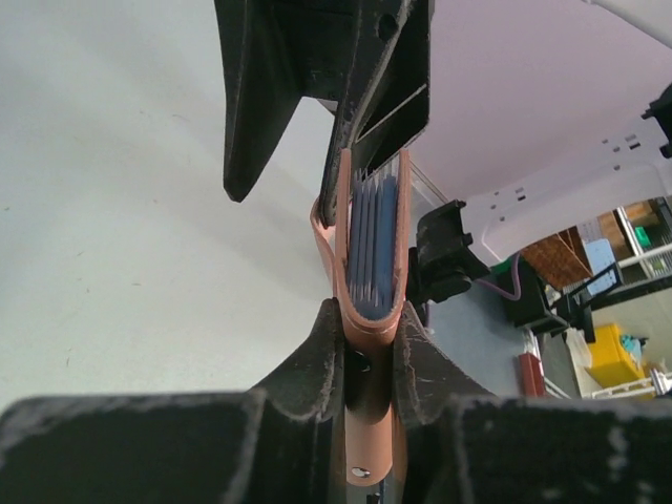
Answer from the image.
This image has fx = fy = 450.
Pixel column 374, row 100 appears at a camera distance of 203 millimeters.
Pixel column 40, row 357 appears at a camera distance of 281 millimeters.
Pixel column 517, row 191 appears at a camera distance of 433 millimeters.
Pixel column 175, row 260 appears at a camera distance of 375 millimeters.
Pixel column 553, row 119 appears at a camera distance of 707 millimeters.
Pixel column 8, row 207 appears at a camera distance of 301 millimeters.
